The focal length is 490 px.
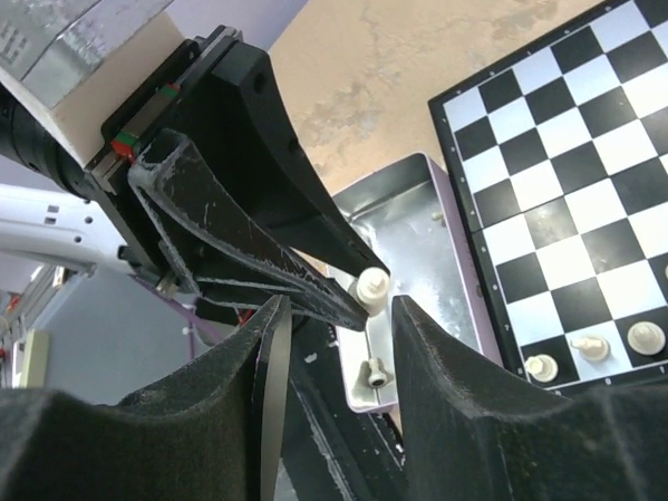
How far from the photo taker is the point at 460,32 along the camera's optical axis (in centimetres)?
46.6

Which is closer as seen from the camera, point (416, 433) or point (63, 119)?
point (416, 433)

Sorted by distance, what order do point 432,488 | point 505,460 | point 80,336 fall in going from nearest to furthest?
point 505,460, point 432,488, point 80,336

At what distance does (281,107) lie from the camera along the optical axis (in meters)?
0.189

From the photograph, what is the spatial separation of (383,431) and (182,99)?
0.322 meters

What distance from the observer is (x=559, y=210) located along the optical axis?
0.346 meters

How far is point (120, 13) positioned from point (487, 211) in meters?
0.322

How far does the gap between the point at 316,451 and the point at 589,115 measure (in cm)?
35.2

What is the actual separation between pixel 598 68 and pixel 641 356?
0.696ft

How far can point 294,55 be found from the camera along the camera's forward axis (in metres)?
0.612

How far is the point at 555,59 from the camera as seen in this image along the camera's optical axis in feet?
1.244

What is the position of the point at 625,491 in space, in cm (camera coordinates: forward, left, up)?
(3.1, -1.9, -1.6)

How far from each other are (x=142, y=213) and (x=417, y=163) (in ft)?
0.902

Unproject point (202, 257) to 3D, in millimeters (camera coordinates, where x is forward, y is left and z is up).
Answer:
(204, 55, -3)

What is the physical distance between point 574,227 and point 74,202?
0.400 m

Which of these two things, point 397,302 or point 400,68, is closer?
point 397,302

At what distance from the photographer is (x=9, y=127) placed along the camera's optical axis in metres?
0.198

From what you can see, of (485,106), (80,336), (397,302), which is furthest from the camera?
(80,336)

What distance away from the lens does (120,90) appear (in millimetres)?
152

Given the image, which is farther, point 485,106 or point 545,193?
point 485,106

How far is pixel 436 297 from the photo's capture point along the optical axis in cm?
40.1

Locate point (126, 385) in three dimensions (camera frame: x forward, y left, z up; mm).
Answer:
(624, 266, -174)

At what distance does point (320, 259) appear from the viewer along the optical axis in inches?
9.05
